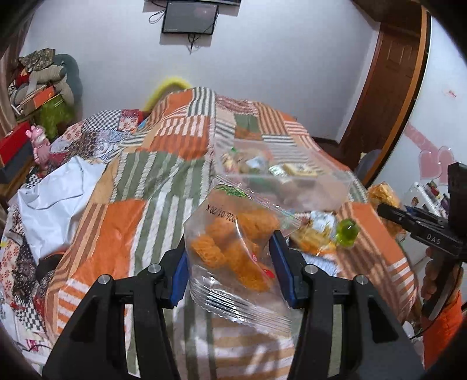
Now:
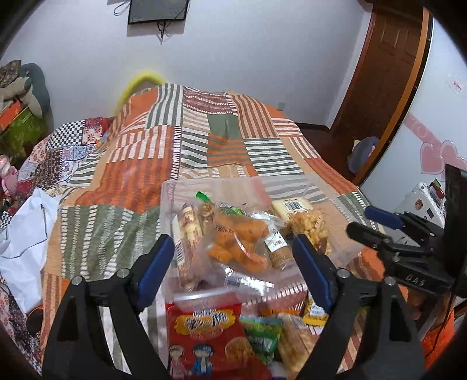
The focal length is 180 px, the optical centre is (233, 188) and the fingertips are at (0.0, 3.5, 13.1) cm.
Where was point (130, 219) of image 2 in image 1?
[182, 162]
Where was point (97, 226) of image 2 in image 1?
[156, 163]
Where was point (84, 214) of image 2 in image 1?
[143, 157]
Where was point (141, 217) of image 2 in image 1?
[191, 161]
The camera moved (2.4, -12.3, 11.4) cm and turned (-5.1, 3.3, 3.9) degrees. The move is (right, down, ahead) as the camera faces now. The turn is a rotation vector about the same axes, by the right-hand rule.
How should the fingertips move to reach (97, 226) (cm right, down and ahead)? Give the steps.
In image 1: (156, 163)
Lens distortion: too large to triangulate
Estimated depth: about 20.5 cm
Right of the camera: about -20.2 cm
Down from the camera: about 5.5 cm
Offset = (right, down, depth) - fingertips = (-20.2, 5.5, 20.5) - (0.0, 3.5, 13.1) = (-20.2, 2.0, 7.4) cm
Would the fingertips close on that exact spot? no
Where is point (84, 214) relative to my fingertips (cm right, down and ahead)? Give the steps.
In image 1: (143, 157)
Lens distortion: too large to triangulate
Estimated depth: about 21.1 cm
Right of the camera: about -23.9 cm
Down from the camera: about 4.2 cm
Offset = (right, down, depth) - fingertips = (-23.9, 4.2, 21.1) - (0.0, 3.5, 13.1) = (-23.9, 0.7, 8.0) cm
Would the fingertips close on that exact spot? no
